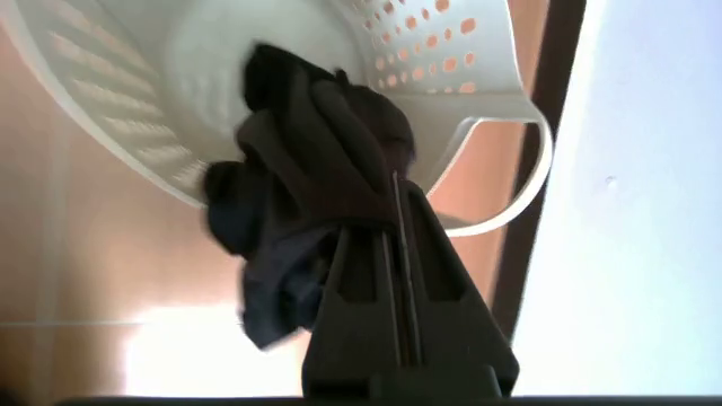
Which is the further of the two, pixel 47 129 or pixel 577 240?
pixel 577 240

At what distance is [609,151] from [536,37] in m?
0.288

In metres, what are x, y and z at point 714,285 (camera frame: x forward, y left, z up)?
(0.455, -0.453, -0.105)

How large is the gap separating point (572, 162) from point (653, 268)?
0.221 meters

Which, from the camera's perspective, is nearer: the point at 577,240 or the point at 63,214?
the point at 63,214

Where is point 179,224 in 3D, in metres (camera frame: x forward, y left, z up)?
(0.557, 0.273, -0.033)

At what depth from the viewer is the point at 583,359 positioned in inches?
23.17

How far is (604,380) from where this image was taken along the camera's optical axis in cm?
55.9

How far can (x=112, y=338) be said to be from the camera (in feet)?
1.791

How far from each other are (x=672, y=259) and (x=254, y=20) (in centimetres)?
67.8

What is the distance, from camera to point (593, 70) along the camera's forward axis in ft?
2.070

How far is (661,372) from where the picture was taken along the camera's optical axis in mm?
491

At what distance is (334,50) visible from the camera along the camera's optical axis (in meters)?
0.560

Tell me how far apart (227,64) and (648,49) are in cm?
63.6

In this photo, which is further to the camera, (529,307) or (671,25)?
(529,307)

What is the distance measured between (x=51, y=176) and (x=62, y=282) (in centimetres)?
15.1

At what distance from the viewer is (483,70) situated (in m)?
0.379

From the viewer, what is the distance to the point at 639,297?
0.525 metres

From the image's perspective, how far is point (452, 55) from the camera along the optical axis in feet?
1.352

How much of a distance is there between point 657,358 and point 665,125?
1.082ft

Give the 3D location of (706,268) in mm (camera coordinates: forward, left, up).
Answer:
(461, -450, -85)
